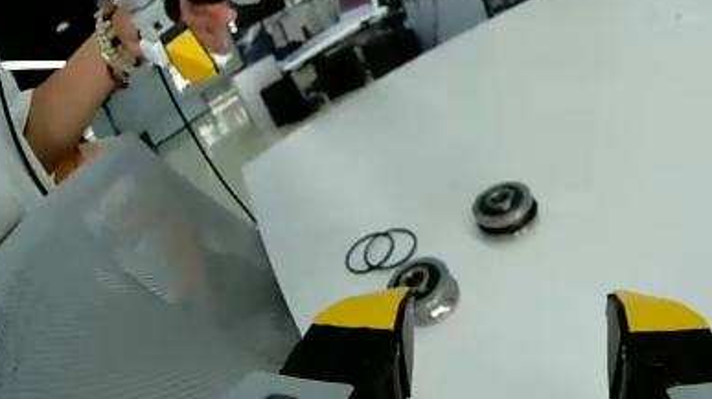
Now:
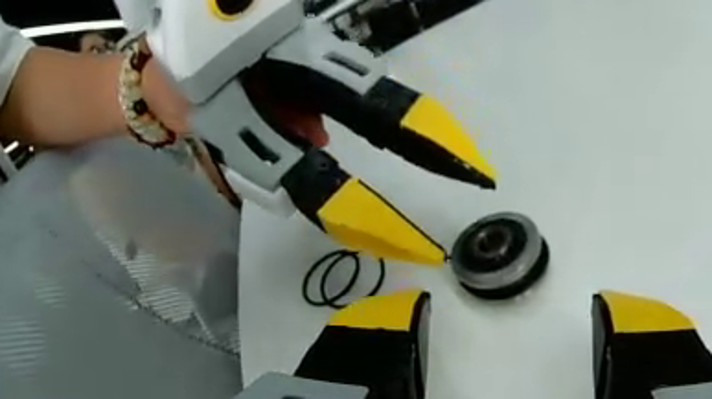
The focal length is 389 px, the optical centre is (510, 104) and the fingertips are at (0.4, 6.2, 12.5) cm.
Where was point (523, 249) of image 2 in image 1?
[523, 199]
